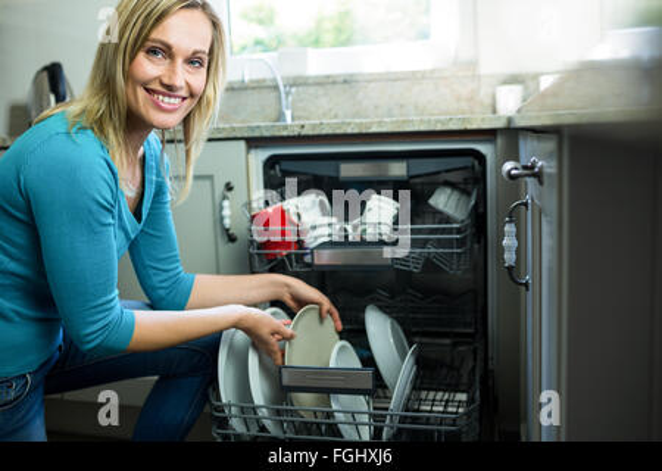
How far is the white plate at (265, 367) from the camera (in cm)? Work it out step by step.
Edges: (275, 307), (271, 434)
Real size ≈ 22.8 cm
Size in pixels = √((275 − 271)² + (434 − 307)²) = 127 px
Focal length ≈ 600 px
Distance from the camera = focal length × real size / size in pixels = 600 × 22.8 / 127 = 107.7 cm
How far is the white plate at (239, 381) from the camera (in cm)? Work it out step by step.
Edges: (231, 329), (240, 433)
Real size ≈ 19.4 cm
Size in pixels = √((240 − 231)² + (433 − 329)²) = 104 px
Distance from the camera = focal length × real size / size in pixels = 600 × 19.4 / 104 = 111.9 cm
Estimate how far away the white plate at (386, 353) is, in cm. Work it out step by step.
Edges: (366, 306), (394, 387)
Real size ≈ 18.5 cm
Size in pixels = √((394 − 366)² + (387 − 306)²) = 86 px
Distance from the camera = focal length × real size / size in pixels = 600 × 18.5 / 86 = 129.1 cm
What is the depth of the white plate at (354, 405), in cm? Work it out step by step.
Edges: (346, 341), (353, 440)
Real size ≈ 18.9 cm
Size in pixels = √((353 − 346)² + (440 − 341)²) = 99 px
Distance from the camera = focal length × real size / size in pixels = 600 × 18.9 / 99 = 114.5 cm
